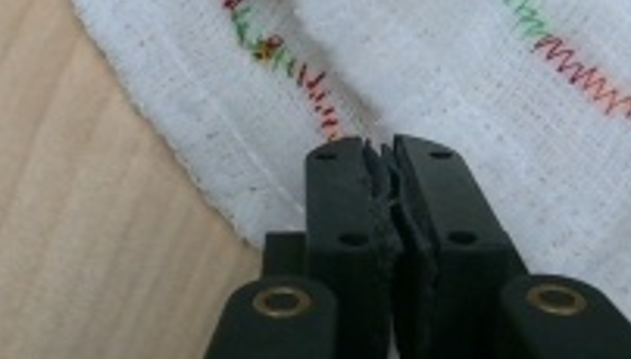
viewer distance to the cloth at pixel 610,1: 0.128 m
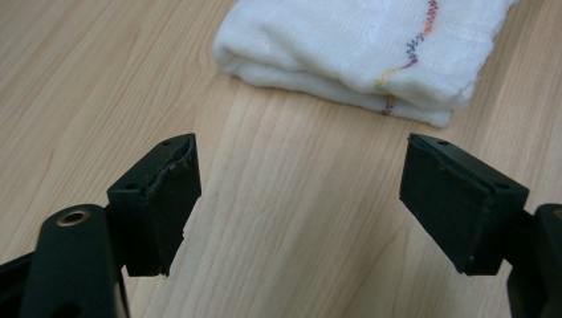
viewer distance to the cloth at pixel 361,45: 0.138 m
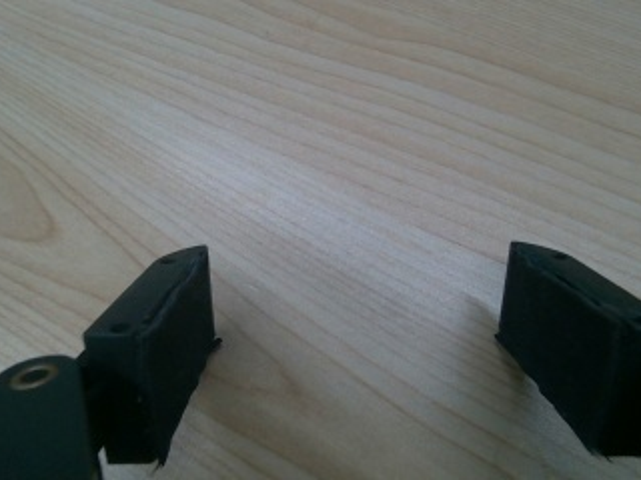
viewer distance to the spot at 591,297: 0.068 m
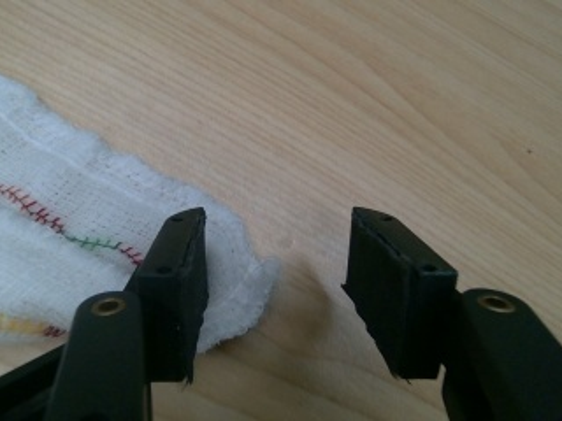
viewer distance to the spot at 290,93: 0.142 m
